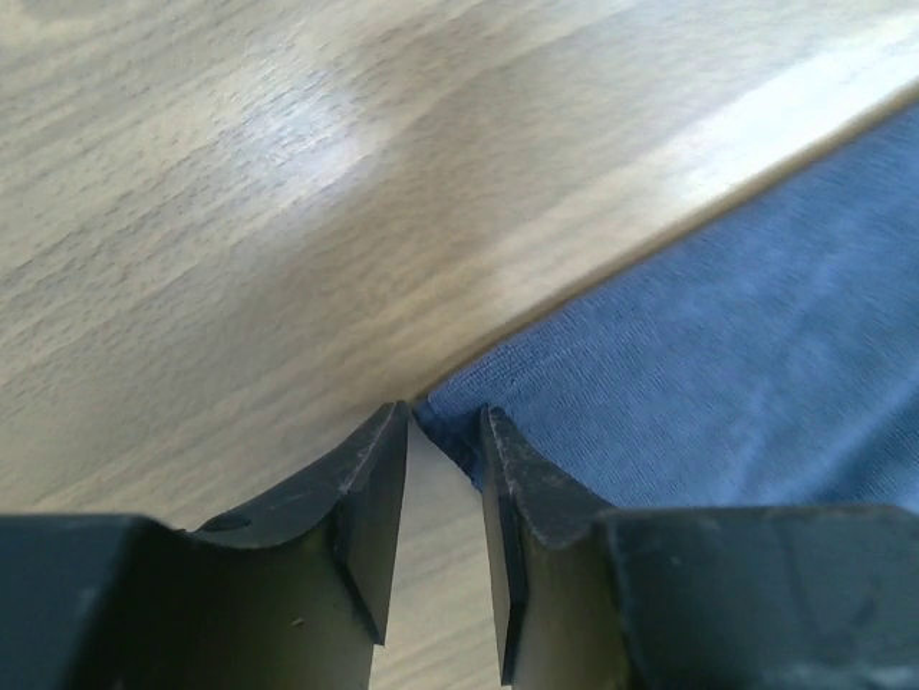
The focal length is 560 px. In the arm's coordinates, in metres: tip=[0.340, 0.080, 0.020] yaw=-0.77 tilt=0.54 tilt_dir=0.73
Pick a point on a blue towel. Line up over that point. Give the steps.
Blue towel: at (741, 370)
Where the gripper would land: (441, 408)
Gap right in the picture ≈ 0.080 m
Gap up in the picture ≈ 0.011 m
Picture right, in the arm's axes = (cos(yaw), sin(yaw)) = (cos(-0.77), sin(-0.77)) = (0.718, -0.696)
Picture up, in the arm's axes = (-sin(yaw), cos(yaw)) = (0.696, 0.718)
Move = gap right × picture right + gap up × picture up = 0.080 × (0.718, -0.696) + 0.011 × (0.696, 0.718) = (0.065, -0.048) m
Target = tip + move = (0.340, 0.080) + (0.065, -0.048) = (0.405, 0.032) m
Distance to move = √(0.065² + (-0.048)²) = 0.081 m
Already lined up (within 0.02 m)? 0.081 ≥ 0.02, so no
